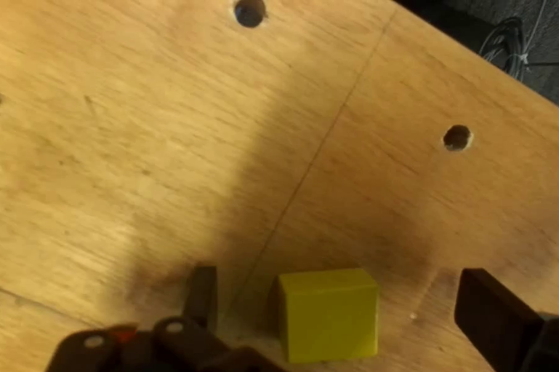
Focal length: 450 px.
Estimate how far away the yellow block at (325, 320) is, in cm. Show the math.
Actual size ≈ 3.0 cm
Endpoints: (322, 270), (329, 361)
Apparent size = √((329 − 322)² + (361 − 270)²) = 91 px
Depth = focal length × actual size ÷ apparent size = 450 × 3.0 ÷ 91 = 14.8 cm
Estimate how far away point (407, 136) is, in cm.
14.3
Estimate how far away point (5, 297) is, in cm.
14.8
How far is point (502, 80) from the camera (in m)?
0.142
